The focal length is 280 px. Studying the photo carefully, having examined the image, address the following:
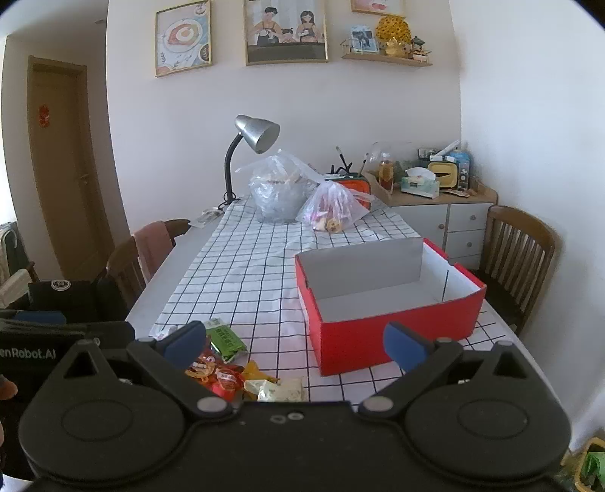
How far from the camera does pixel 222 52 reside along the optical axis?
101.6cm

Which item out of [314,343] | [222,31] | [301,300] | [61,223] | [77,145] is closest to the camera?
[314,343]

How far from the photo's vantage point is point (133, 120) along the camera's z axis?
1.102 metres

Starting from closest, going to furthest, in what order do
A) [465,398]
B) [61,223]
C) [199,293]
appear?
[465,398] < [199,293] < [61,223]

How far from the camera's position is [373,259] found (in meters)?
0.559

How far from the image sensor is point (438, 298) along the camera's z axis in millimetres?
521

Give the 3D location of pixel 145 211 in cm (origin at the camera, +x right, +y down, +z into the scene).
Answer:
(-79.9, -24.3, 131.4)

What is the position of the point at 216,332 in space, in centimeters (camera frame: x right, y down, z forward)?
(-14.2, 12.9, 46.7)

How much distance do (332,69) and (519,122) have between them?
88.6 centimetres

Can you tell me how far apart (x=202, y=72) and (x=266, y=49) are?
31.3 centimetres

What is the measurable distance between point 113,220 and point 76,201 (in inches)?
20.83

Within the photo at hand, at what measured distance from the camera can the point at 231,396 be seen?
12.65 inches

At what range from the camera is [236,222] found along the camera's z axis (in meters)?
1.051

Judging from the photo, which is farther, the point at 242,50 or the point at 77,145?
the point at 77,145

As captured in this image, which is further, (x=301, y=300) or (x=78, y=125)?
(x=78, y=125)

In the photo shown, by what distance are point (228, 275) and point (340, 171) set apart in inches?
23.41

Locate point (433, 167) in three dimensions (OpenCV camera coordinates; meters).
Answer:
(0.641, -0.428, 1.174)

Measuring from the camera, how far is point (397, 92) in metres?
1.162

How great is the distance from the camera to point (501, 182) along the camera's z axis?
103.7cm

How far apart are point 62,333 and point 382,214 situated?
1036 mm

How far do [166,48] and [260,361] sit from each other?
1.387 m

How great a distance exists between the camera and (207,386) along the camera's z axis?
32.4 centimetres

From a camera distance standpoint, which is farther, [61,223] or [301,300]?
[61,223]
